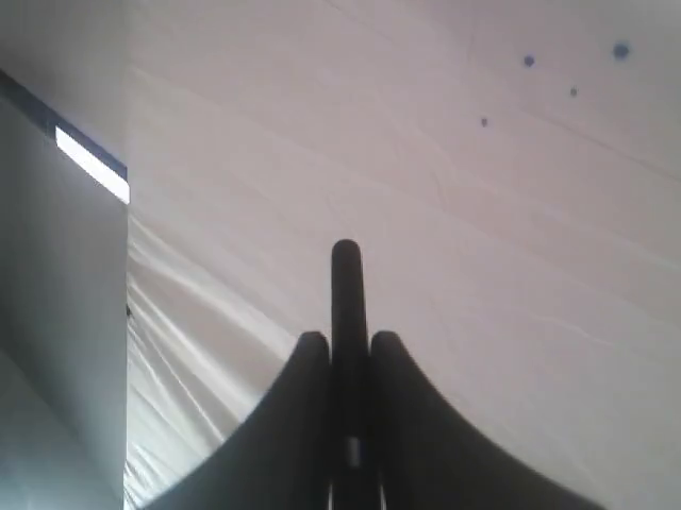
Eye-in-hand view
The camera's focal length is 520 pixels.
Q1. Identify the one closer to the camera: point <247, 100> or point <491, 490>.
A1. point <491, 490>

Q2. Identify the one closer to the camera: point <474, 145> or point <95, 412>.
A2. point <474, 145>

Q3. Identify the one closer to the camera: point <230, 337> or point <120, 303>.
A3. point <230, 337>

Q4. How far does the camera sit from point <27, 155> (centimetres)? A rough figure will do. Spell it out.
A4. one hundred seventy-eight centimetres

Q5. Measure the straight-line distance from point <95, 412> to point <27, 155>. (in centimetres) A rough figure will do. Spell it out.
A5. one hundred three centimetres

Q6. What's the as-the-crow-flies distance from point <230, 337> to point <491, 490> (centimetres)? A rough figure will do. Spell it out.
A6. eighty-two centimetres

